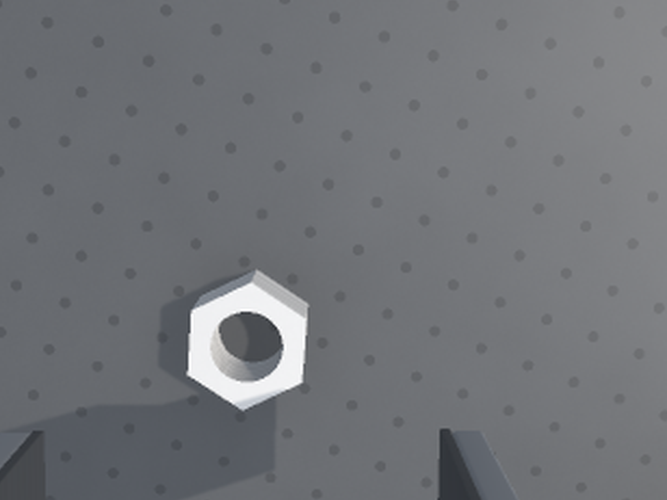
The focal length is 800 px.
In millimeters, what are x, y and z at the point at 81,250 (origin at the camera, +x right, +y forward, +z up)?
(-60, 190, 0)

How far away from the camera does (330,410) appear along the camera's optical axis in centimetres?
19.7

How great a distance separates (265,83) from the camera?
182mm

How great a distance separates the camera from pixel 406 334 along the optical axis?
19.4 cm

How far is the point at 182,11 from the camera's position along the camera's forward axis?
179 mm

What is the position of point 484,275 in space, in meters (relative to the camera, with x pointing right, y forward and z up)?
(0.036, 0.191, -0.006)

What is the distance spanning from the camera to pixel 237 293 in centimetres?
17.8

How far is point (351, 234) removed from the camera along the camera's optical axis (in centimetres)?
18.9

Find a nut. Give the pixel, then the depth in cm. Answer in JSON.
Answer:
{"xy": [234, 371], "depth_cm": 18.7}

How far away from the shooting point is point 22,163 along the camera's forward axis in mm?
186

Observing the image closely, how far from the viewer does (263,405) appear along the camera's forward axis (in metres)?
0.197
